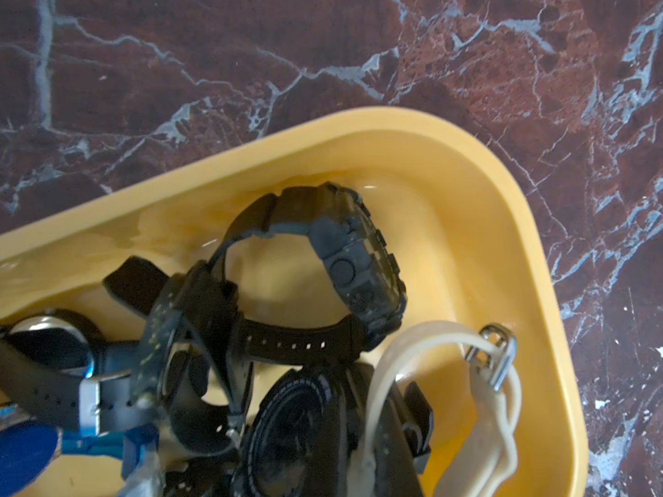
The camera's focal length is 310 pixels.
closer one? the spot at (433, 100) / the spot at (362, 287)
the spot at (362, 287)
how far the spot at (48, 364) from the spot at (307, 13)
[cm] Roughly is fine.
19 centimeters
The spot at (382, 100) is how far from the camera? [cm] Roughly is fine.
14 centimeters
